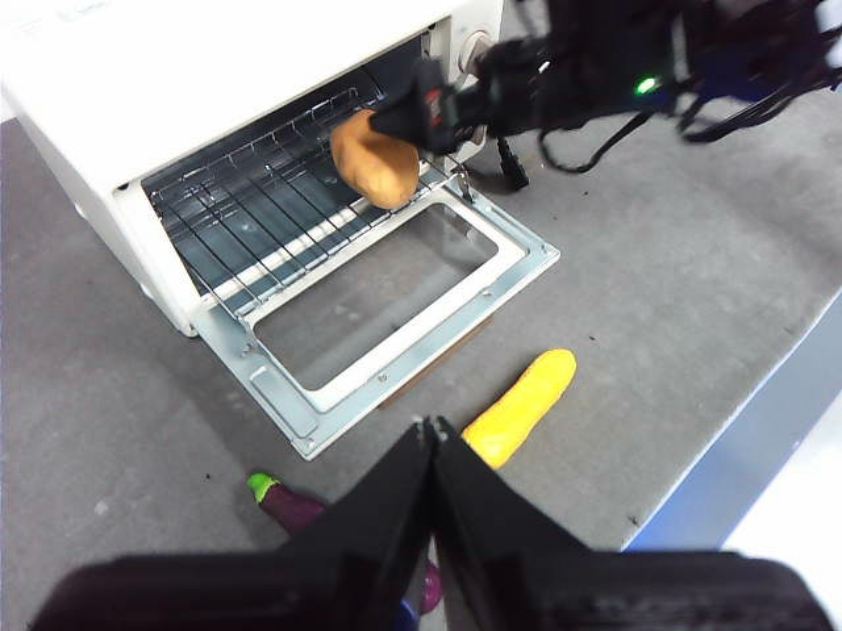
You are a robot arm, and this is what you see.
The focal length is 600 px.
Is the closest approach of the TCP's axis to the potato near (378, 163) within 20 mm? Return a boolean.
false

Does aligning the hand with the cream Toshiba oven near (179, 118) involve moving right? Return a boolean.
false

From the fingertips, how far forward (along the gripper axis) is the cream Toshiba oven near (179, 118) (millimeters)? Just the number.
305

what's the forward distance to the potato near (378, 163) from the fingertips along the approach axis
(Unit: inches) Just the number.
15.4

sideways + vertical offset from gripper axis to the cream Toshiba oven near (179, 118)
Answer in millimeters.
left by 164, up by 55

